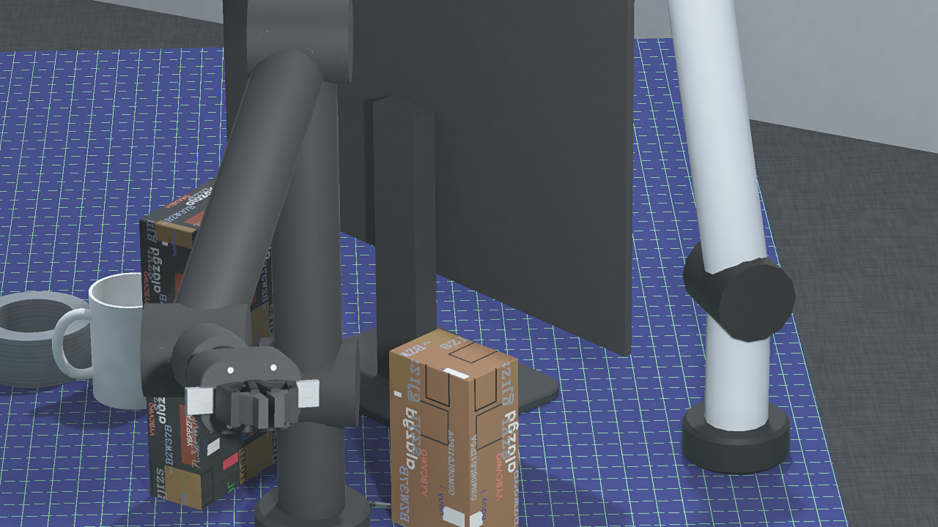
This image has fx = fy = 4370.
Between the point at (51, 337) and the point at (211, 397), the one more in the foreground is the point at (211, 397).
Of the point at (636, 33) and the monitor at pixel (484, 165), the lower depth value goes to the monitor at pixel (484, 165).
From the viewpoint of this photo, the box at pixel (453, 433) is 12 ft away.
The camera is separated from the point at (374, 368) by 13 ft.
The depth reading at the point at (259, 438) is 13 ft.
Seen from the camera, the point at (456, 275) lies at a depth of 13 ft.
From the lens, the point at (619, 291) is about 12 ft away.
